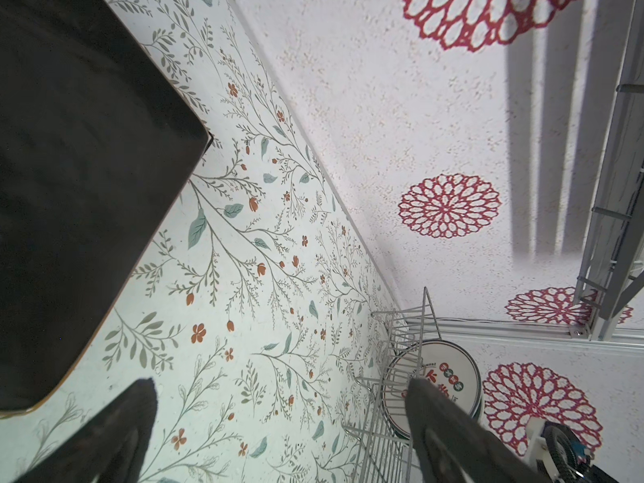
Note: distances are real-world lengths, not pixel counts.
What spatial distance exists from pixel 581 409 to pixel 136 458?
944 millimetres

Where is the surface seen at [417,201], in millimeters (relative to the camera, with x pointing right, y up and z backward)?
(184, 75, -577)

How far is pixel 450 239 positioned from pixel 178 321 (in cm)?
58.8

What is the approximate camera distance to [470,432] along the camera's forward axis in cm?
7.7

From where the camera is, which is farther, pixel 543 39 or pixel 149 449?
pixel 543 39

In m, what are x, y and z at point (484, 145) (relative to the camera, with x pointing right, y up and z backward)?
(0.247, 0.140, -0.464)

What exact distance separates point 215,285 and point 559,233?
62.1 centimetres

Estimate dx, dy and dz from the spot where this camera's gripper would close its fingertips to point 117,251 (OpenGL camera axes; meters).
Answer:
(-0.109, 0.045, -0.054)

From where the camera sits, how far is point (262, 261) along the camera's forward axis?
324 millimetres

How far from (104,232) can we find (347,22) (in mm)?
376

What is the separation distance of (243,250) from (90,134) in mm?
176

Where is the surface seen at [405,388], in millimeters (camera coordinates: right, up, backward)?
(169, -291, -606)

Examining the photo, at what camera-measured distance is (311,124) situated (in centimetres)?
47.8

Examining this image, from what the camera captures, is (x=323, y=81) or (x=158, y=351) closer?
(x=158, y=351)

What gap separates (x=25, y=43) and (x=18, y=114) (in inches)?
1.48

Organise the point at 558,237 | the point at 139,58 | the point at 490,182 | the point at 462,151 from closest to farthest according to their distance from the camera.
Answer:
the point at 139,58
the point at 462,151
the point at 490,182
the point at 558,237

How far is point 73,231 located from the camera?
0.427 ft

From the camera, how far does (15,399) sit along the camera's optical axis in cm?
10.2

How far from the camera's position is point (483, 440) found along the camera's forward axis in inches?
2.91

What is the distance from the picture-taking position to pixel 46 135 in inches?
4.86

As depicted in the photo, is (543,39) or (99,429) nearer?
(99,429)

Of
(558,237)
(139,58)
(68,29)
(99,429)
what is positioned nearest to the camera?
(99,429)

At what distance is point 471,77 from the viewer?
39.3cm

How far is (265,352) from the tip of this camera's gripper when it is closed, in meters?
0.237

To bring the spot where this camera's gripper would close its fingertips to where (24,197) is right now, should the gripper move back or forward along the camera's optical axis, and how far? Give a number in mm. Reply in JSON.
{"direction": "forward", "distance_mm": 21}

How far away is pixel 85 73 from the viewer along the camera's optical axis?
0.468ft

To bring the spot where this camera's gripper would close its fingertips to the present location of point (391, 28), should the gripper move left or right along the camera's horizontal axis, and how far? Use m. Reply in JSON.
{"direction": "right", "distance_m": 0.100}
